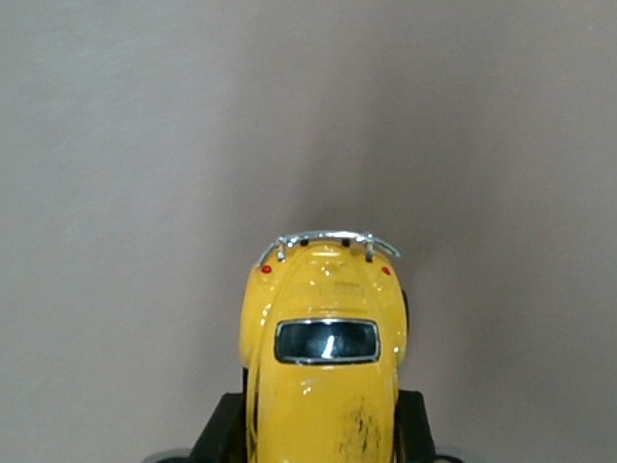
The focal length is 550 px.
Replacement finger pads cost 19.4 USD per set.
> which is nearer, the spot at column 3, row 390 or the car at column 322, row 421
car at column 322, row 421
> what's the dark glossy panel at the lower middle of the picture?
a rear window
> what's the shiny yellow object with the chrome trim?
It's a toy Beetle-style car.
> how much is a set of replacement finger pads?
19.4 USD
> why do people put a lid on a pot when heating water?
It keeps the heat in so the water boils faster.
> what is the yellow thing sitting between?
two black gripper jaws
